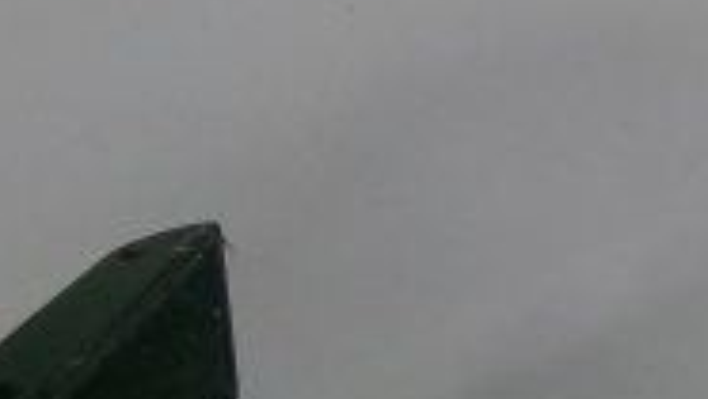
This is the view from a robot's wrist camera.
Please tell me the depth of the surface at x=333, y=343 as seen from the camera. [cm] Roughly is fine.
15 centimeters
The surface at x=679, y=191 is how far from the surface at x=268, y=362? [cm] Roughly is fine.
8 centimeters
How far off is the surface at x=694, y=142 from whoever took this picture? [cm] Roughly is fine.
16 centimeters
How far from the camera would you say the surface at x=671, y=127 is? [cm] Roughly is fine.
16 centimeters
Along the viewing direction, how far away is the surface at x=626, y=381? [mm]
136 millimeters
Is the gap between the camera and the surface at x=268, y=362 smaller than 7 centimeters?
nope
